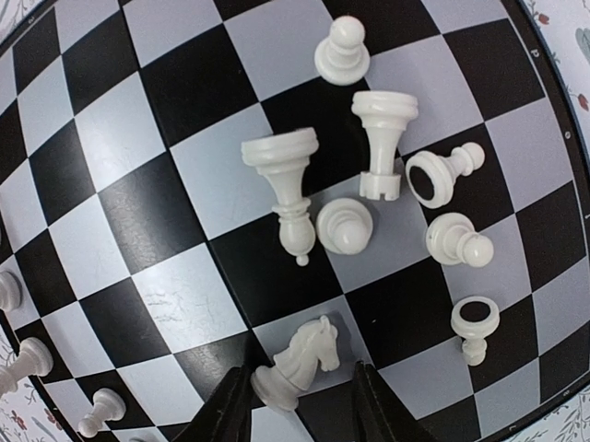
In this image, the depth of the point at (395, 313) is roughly 9.3 cm.
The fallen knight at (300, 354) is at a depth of 8.9 cm.
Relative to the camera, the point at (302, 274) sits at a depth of 9.3 cm.
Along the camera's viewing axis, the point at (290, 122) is 8.9 cm out.
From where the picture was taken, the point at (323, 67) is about 8.2 cm away.
